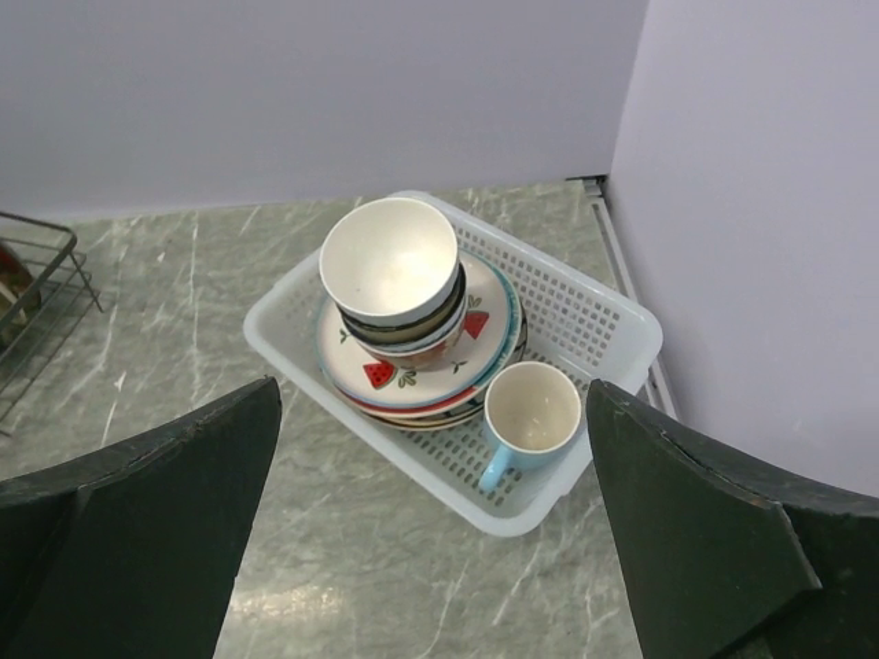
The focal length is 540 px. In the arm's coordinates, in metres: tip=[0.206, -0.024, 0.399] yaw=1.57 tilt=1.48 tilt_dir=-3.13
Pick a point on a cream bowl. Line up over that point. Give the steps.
Cream bowl: at (389, 257)
Spot straight below the gripper: (478, 603)
Offset right in the image: about -0.066 m
Offset up in the image: about 0.243 m
Image right, in the arm's axes = (cos(yaw), sin(yaw)) = (cos(1.57), sin(1.57)) = (0.001, 1.000)
Image up, in the arm's axes = (-sin(yaw), cos(yaw)) = (-1.000, 0.001)
Move = offset right * image right + offset up * image up = -0.066 * (0.001, 1.000) + 0.243 * (-1.000, 0.001) = (-0.243, -0.066) m
New position = tip + move = (0.206, -0.024) + (-0.243, -0.066) = (-0.037, -0.090) m
Length of the move = sqrt((-0.243)^2 + (-0.066)^2) = 0.252 m
Lined up to begin with (within 0.02 m)? 0.252 >= 0.02, so no
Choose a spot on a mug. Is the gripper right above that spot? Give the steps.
Mug: at (532, 401)
Spot straight below the gripper: (478, 603)
Offset right in the image: about 0.054 m
Offset up in the image: about 0.155 m
Image right, in the arm's axes = (cos(yaw), sin(yaw)) = (cos(1.57), sin(1.57)) = (0.001, 1.000)
Image up, in the arm's axes = (-sin(yaw), cos(yaw)) = (-1.000, 0.001)
Move = offset right * image right + offset up * image up = 0.054 * (0.001, 1.000) + 0.155 * (-1.000, 0.001) = (-0.155, 0.054) m
New position = tip + move = (0.206, -0.024) + (-0.155, 0.054) = (0.051, 0.030) m
Length of the move = sqrt((-0.155)^2 + 0.054^2) = 0.164 m
Lined up (within 0.02 m)? 0.164 >= 0.02, so no
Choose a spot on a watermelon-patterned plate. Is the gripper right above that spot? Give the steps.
Watermelon-patterned plate: at (367, 380)
Spot straight below the gripper: (478, 603)
Offset right in the image: about -0.104 m
Offset up in the image: about 0.189 m
Image right, in the arm's axes = (cos(yaw), sin(yaw)) = (cos(1.57), sin(1.57)) = (0.001, 1.000)
Image up, in the arm's axes = (-sin(yaw), cos(yaw)) = (-1.000, 0.001)
Move = offset right * image right + offset up * image up = -0.104 * (0.001, 1.000) + 0.189 * (-1.000, 0.001) = (-0.189, -0.104) m
New position = tip + move = (0.206, -0.024) + (-0.189, -0.104) = (0.017, -0.128) m
Length of the move = sqrt((-0.189)^2 + (-0.104)^2) = 0.216 m
Lined up (within 0.02 m)? 0.216 >= 0.02, so no
